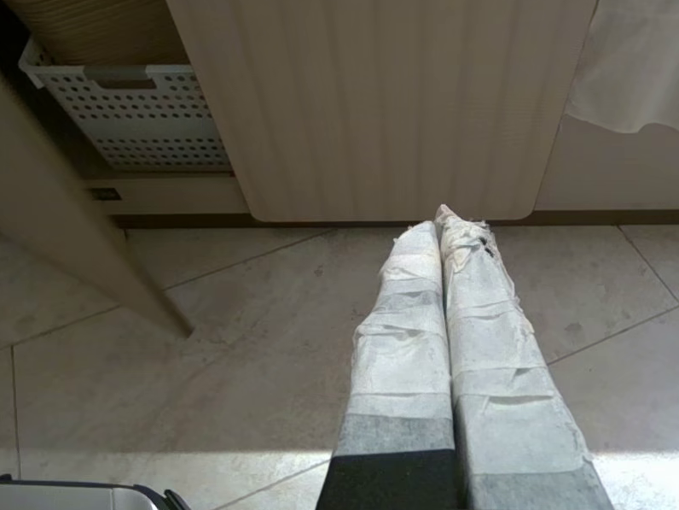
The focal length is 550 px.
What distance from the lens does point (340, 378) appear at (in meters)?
0.751

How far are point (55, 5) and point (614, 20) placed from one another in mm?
622

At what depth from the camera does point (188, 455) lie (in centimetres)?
71.9

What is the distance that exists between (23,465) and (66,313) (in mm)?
218

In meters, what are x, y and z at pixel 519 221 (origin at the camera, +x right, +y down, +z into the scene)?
(0.285, -0.052, 0.839)

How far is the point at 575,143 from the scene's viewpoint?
67.1cm

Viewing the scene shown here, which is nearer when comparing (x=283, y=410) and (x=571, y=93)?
(x=571, y=93)

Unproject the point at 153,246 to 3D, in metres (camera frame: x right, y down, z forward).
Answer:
(-0.293, -0.013, 0.910)

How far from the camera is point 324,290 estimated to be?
82.8 centimetres

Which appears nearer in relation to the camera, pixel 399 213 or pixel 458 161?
pixel 458 161

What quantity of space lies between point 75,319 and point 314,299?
1.167 feet

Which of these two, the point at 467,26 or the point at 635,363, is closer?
the point at 467,26

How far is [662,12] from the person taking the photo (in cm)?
50.8

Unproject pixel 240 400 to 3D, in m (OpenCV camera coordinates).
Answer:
(-0.131, 0.195, 0.750)

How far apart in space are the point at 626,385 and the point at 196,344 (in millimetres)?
596

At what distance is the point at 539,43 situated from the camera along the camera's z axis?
0.540 m

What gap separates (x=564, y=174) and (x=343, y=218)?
0.322 metres

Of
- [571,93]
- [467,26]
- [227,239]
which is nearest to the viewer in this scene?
[467,26]

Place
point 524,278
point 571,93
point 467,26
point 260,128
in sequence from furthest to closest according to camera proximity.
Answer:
1. point 524,278
2. point 260,128
3. point 571,93
4. point 467,26

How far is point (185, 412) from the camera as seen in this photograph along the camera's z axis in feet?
2.465

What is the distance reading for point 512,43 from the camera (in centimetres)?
54.4

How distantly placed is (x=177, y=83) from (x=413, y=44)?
1.065ft

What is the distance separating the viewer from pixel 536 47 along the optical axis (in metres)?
0.545
